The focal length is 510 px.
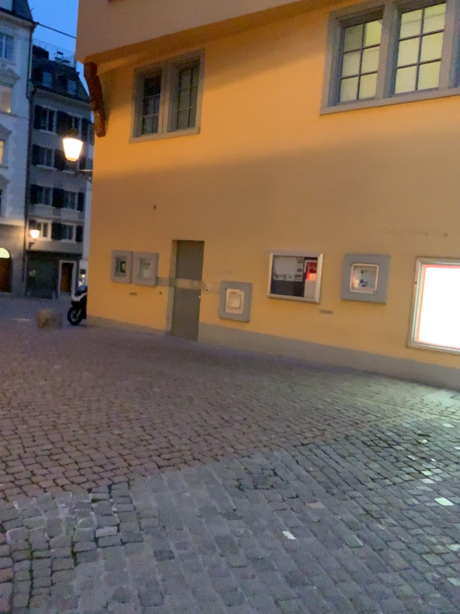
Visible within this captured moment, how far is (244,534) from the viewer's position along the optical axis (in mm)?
2699

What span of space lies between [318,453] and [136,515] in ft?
5.65

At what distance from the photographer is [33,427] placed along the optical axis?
13.4ft

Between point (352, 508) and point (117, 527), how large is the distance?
4.58 ft

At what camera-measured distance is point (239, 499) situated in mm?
3121

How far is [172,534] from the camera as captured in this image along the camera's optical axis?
104 inches

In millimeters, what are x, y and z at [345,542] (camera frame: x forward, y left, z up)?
(2693, -609, -1270)

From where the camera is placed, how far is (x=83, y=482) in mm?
3193

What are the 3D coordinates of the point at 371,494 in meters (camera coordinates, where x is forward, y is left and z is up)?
(3.33, -0.92, -1.26)

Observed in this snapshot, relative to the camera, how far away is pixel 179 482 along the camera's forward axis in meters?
3.30

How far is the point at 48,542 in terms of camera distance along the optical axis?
250cm

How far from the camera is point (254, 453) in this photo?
394 centimetres

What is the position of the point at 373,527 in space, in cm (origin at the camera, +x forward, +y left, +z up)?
(287, -81, -127)

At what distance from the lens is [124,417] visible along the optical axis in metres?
4.57
